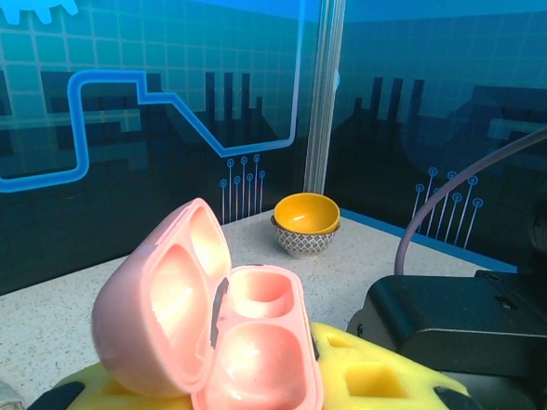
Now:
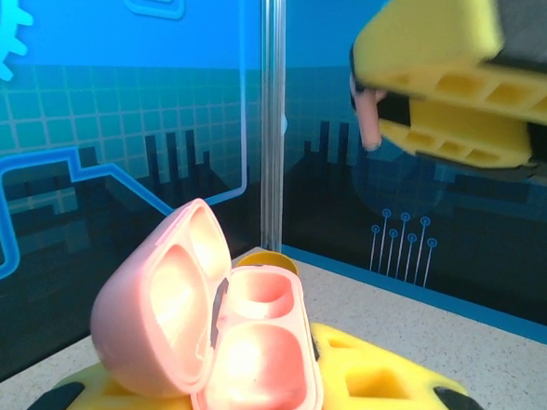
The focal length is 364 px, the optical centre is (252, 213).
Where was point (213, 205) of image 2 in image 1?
[260, 153]
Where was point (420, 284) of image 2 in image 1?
[461, 246]
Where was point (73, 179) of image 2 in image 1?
[139, 102]
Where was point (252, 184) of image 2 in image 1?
[299, 138]
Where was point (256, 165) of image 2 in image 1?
[305, 119]
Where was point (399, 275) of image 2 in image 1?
[439, 236]
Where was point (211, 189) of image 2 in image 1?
[260, 135]
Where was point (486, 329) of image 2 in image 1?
hidden
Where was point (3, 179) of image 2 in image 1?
[81, 90]
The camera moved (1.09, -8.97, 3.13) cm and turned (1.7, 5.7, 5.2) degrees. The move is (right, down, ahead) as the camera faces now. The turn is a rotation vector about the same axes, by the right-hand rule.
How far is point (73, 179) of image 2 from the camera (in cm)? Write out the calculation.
Match in image 1: (139, 102)
Lens distortion: small
Without the rotation = (139, 102) rotated by (-1.7, -5.7, -5.2) degrees = (90, 122)
Parallax in y = 122 - 179 = -57 px
Pixels from centre = 122 - 213 = -91 px
Depth = (focal length * move down - pixels from centre * move ahead) / parallax = (364 * (-8.97) - (-91) * 3.13) / (-57) = (-3265.08 - (-284.83)) / (-57) = -2980.25 / (-57) = 52.3 cm
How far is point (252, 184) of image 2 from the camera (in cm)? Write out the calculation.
Match in image 1: (299, 138)
Lens distortion: small
Without the rotation = (299, 138) rotated by (-1.7, -5.7, -5.2) degrees = (256, 147)
Parallax in y = 147 - 184 = -37 px
Pixels from centre = 147 - 213 = -66 px
Depth = (focal length * move down - pixels from centre * move ahead) / parallax = (364 * (-8.97) - (-66) * 3.13) / (-37) = (-3265.08 - (-206.58)) / (-37) = -3058.5 / (-37) = 82.7 cm
